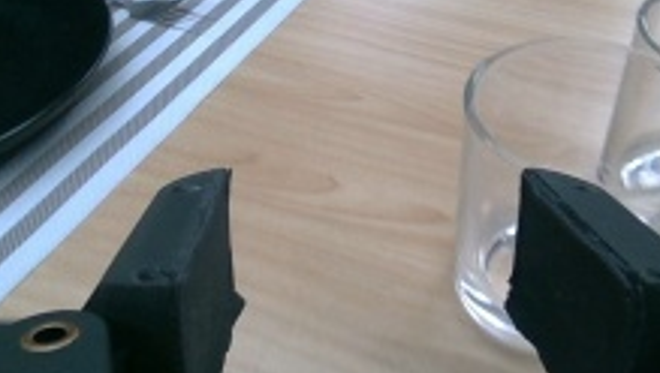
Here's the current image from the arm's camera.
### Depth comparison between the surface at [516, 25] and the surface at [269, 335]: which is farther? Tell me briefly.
The surface at [516, 25] sits farther back.

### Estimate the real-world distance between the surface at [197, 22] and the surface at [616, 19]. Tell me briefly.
Around 24.9 centimetres, point to point.

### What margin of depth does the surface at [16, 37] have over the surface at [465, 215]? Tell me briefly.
16.6 centimetres farther.

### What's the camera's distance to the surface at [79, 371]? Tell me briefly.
Roughly 6.1 centimetres from the viewpoint.

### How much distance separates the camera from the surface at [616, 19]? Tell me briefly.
Estimated at 38.4 centimetres.

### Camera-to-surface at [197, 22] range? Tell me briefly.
39.8 centimetres from the camera.

